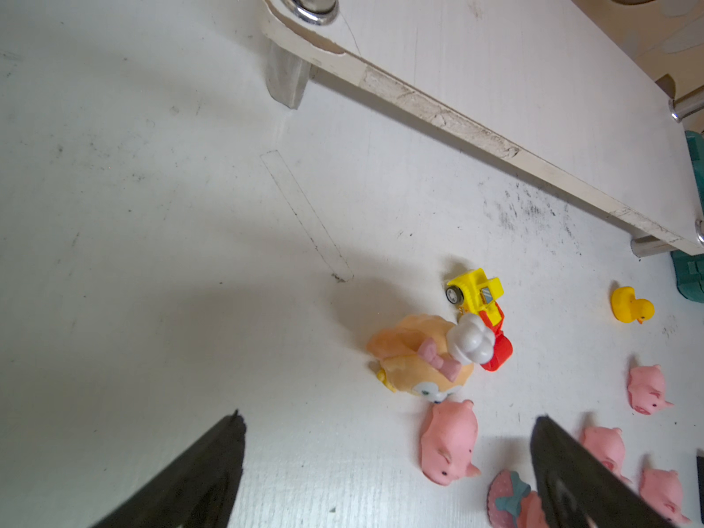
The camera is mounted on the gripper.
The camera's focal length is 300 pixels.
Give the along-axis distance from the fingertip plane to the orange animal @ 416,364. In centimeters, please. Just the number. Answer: 5
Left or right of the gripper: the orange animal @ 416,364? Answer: right
